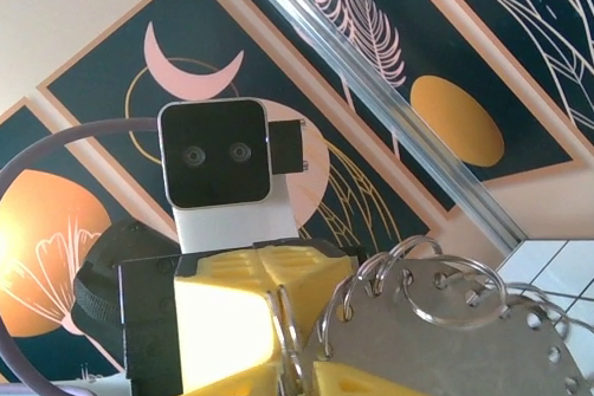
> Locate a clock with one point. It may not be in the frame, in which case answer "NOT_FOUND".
NOT_FOUND
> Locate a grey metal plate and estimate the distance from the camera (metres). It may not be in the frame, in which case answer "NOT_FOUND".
column 464, row 341, 0.110 m
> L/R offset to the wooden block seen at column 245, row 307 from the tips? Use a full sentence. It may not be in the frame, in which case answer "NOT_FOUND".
NOT_FOUND
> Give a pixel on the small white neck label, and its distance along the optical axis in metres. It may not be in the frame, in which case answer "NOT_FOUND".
NOT_FOUND
